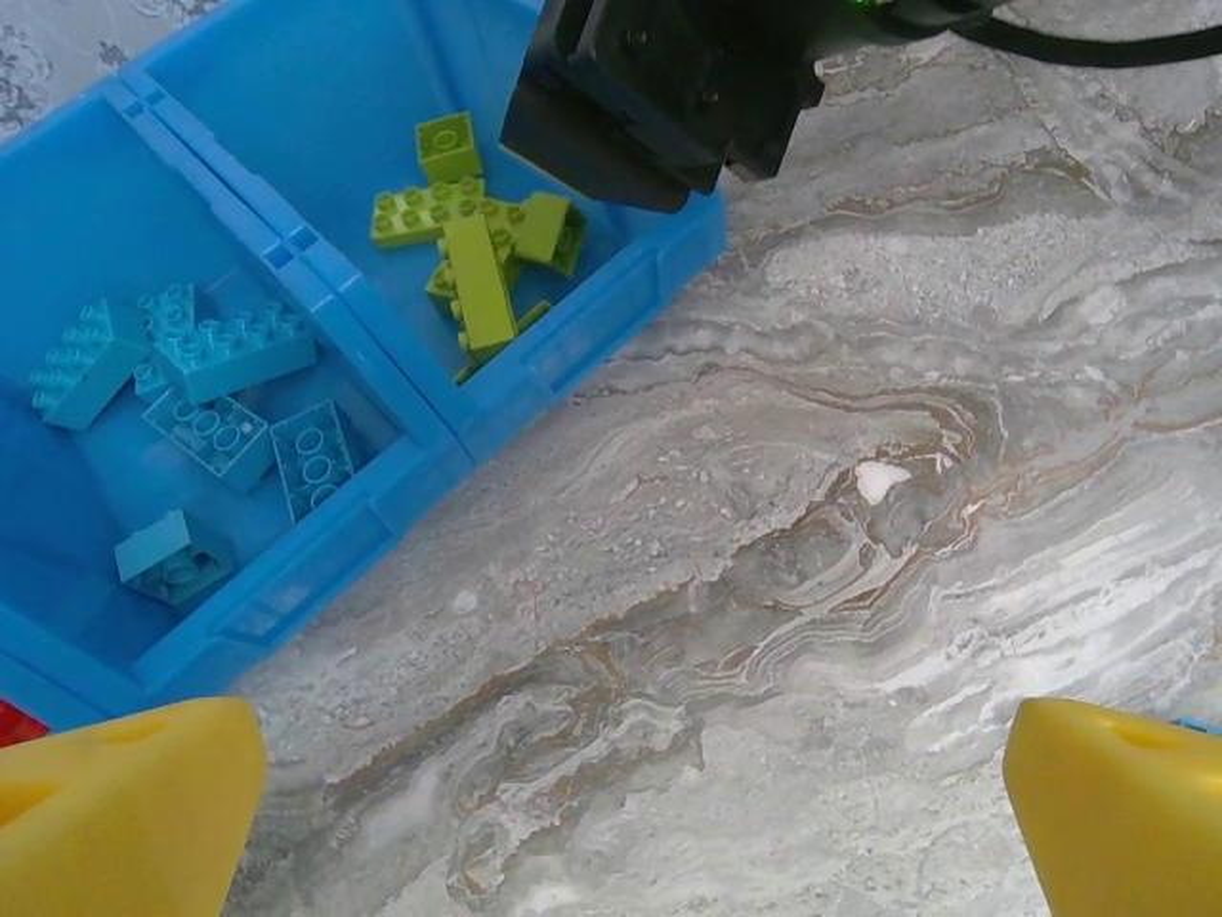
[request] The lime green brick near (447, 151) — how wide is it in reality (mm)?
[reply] 32 mm
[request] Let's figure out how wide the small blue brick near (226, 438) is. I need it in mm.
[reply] 31 mm
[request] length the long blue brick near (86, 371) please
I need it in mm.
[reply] 71 mm
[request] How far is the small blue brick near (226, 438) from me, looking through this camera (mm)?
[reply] 349 mm
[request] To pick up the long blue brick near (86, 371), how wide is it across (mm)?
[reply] 37 mm
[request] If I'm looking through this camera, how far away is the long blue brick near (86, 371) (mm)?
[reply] 365 mm
